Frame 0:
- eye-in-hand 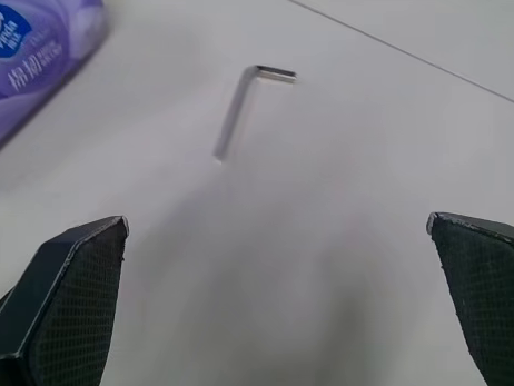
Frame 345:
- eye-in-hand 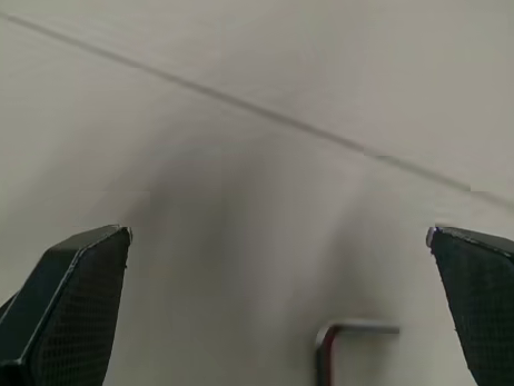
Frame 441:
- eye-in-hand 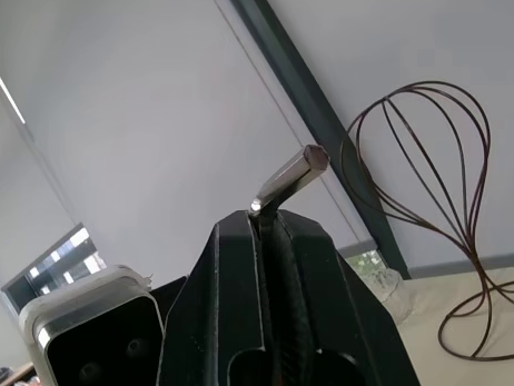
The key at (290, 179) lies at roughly 8.8 centimeters from the camera.
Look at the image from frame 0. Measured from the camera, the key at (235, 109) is 22.0 centimeters away.
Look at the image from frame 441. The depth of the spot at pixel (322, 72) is 95.1 centimeters.
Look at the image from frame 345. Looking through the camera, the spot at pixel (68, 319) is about 6.5 centimeters away.
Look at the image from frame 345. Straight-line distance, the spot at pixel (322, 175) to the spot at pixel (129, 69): 9.7 centimeters.
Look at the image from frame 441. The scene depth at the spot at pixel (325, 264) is 7.4 centimeters.
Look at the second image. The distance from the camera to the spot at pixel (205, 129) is 17.9 centimeters.
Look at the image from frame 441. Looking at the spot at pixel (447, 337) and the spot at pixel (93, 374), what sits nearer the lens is the spot at pixel (93, 374).
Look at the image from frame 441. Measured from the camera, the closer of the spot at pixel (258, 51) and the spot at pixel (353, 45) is the spot at pixel (353, 45).
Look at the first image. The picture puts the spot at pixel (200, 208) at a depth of 17.7 centimeters.
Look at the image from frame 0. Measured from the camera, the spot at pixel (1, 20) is 17.5 centimeters away.
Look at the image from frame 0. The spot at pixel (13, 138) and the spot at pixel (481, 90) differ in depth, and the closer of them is the spot at pixel (13, 138).
